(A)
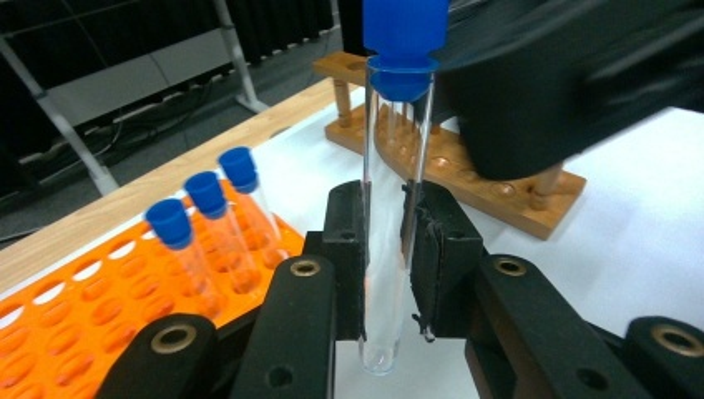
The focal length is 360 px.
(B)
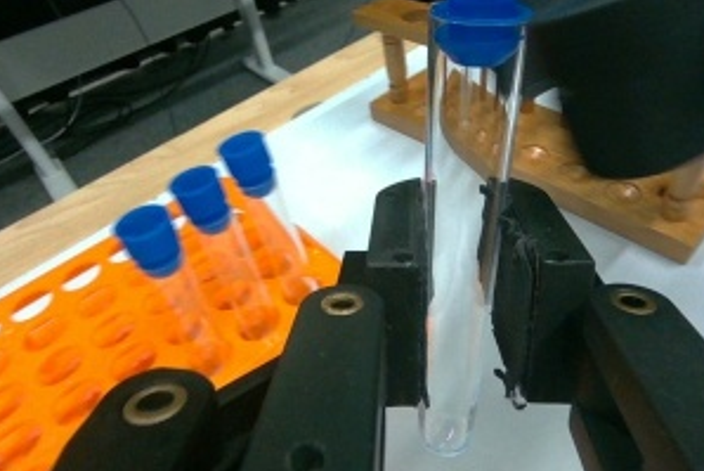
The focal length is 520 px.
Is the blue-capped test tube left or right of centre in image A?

left

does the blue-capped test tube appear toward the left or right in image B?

left

